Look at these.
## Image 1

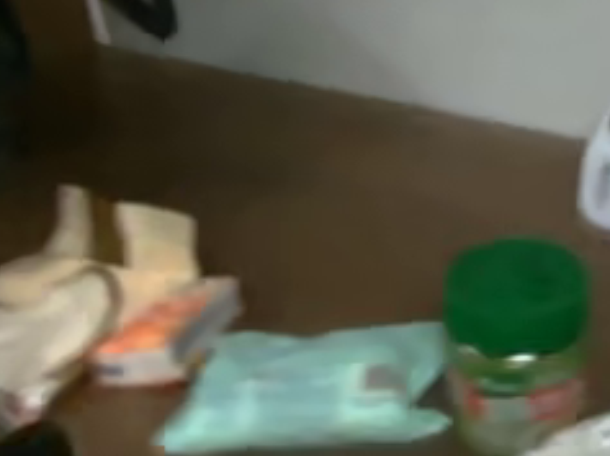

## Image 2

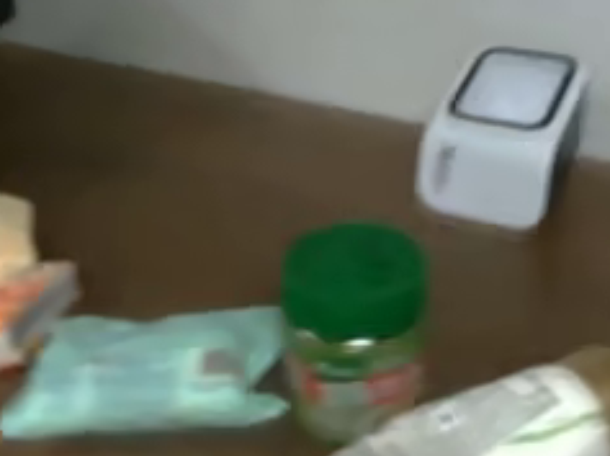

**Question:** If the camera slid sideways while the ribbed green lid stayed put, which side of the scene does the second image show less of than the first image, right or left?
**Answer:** left

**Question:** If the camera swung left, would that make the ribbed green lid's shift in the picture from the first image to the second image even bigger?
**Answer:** no

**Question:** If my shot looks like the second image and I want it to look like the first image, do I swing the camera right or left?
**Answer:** left

